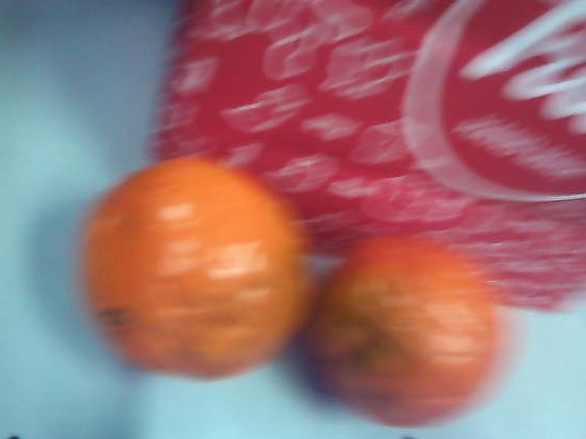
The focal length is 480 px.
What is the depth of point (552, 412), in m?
0.262
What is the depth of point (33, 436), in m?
0.162
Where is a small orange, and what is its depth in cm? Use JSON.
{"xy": [196, 274], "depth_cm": 14.2}
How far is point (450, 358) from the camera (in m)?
0.167
